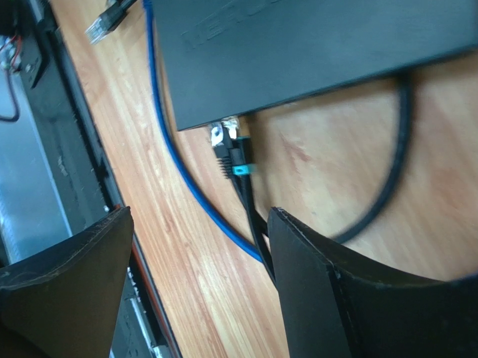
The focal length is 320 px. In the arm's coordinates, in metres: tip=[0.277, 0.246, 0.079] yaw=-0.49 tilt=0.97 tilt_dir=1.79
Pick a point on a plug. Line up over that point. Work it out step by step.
Plug: pixel (232, 146)
Going straight down, the gripper lands at: (276, 190)
Error right in the image ≈ -0.019 m
Error up in the image ≈ 0.026 m
Image right, in the arm's axes = (cos(yaw), sin(yaw)) = (cos(-0.49), sin(-0.49)) = (0.882, -0.471)
Image up, in the arm's axes = (-sin(yaw), cos(yaw)) = (0.471, 0.882)
Move = error right × image right + error up × image up = -0.019 × (0.882, -0.471) + 0.026 × (0.471, 0.882) = (-0.005, 0.032) m
Target = tip + move = (0.277, 0.246) + (-0.005, 0.032) = (0.272, 0.278) m
Distance to move = √((-0.005)² + 0.032²) = 0.032 m
Lined up already (within 0.02 m)? 0.032 ≥ 0.02, so no
